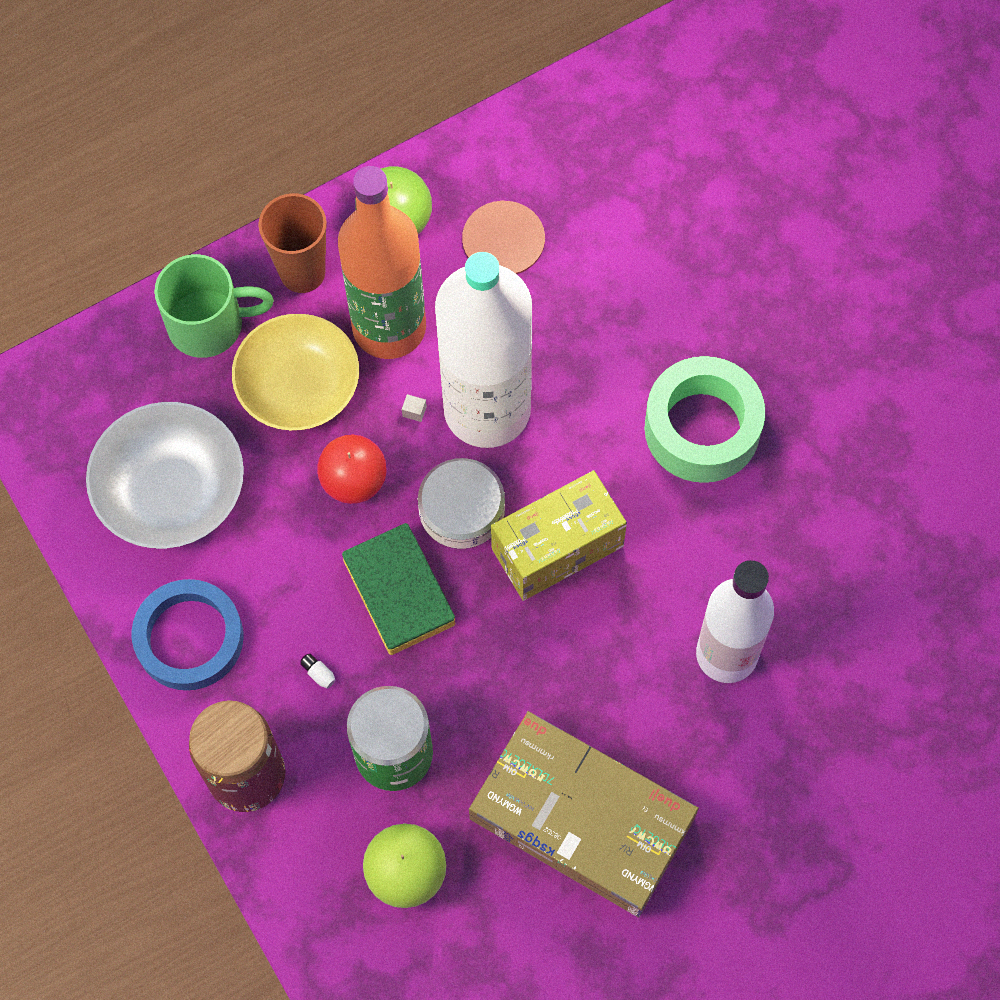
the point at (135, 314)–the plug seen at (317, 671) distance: 43 centimetres
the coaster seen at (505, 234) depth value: 223 centimetres
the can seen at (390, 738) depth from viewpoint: 194 centimetres
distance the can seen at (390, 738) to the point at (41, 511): 46 centimetres
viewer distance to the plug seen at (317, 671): 205 centimetres
